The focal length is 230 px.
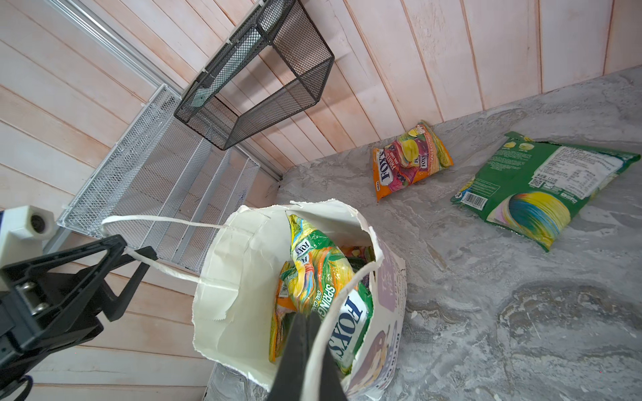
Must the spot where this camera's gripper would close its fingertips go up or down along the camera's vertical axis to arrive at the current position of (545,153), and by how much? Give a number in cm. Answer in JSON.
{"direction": "up", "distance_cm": 10.7}

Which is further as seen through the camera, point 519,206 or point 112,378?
point 112,378

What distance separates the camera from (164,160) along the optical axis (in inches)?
24.15

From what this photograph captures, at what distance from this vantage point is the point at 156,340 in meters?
0.573

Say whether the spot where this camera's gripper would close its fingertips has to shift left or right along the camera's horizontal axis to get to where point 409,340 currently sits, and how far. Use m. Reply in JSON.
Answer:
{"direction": "right", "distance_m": 0.160}

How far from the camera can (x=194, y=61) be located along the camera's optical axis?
1.819 feet

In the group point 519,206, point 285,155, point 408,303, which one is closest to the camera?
point 519,206

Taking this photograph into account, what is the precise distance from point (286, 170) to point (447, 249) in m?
0.591

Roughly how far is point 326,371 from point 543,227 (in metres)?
0.364

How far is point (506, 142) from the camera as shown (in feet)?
1.198

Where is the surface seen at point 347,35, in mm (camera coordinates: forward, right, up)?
(407, 77, 276)

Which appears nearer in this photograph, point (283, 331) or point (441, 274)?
point (283, 331)

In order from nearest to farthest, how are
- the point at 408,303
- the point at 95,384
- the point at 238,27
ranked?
the point at 408,303, the point at 238,27, the point at 95,384

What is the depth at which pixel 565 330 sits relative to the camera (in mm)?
250

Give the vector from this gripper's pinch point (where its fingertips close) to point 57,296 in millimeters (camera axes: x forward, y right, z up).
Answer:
(97, -212, -30)

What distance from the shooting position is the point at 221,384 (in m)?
0.552

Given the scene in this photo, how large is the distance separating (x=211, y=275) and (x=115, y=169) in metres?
0.395

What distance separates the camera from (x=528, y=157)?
0.326 m

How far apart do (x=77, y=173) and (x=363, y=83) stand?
65.2 cm

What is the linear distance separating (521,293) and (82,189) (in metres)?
0.783

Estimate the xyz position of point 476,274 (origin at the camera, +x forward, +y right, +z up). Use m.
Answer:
(0.325, 0.250, -0.107)

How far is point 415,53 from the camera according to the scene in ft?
1.302

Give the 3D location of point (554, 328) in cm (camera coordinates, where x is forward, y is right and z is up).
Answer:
(25.6, 28.6, -14.1)

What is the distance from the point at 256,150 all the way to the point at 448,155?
578mm

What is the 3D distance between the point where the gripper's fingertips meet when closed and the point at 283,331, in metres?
0.240

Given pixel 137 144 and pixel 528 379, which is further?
pixel 137 144

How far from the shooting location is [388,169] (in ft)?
1.565
